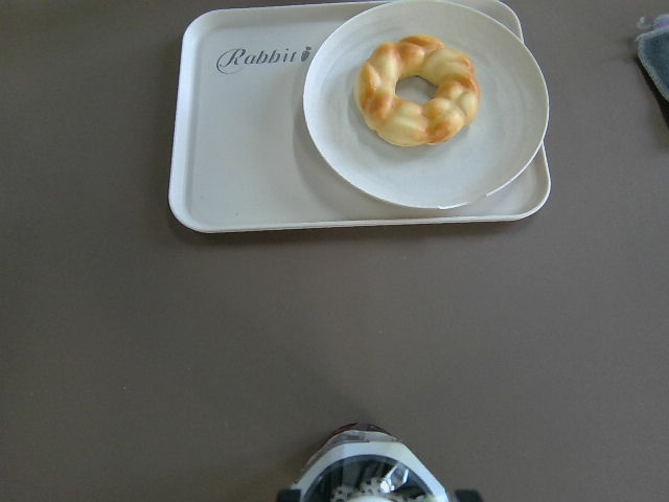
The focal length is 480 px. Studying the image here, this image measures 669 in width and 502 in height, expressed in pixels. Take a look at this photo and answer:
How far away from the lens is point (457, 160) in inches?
15.79

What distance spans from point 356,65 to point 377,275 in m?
0.195

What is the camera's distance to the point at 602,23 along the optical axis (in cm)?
44.7

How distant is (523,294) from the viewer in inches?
14.51

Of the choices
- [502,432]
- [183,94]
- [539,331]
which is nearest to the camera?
[502,432]

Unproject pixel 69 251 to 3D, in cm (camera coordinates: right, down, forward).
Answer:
(-21.6, 0.2, 39.2)

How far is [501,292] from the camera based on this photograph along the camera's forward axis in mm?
370

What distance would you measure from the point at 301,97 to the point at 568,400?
0.324 meters

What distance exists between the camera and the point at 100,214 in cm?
40.1

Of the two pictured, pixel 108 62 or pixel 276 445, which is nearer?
pixel 276 445

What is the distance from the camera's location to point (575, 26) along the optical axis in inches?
17.60

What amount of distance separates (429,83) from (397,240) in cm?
14.7

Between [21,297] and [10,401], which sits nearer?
[10,401]

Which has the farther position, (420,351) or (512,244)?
(512,244)

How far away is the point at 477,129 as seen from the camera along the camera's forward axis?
1.344 ft

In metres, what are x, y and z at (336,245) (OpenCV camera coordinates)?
(0.000, -0.003, 0.386)

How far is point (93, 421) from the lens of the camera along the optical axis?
1.144 feet

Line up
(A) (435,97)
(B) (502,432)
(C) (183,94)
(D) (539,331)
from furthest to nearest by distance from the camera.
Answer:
(C) (183,94) → (A) (435,97) → (D) (539,331) → (B) (502,432)

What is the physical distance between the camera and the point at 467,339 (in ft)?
1.179

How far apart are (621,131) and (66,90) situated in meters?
0.493

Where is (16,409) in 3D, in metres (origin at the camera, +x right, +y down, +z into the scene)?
(-0.235, 0.117, 0.353)

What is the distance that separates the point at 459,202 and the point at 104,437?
1.034ft

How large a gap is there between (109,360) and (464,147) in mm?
327
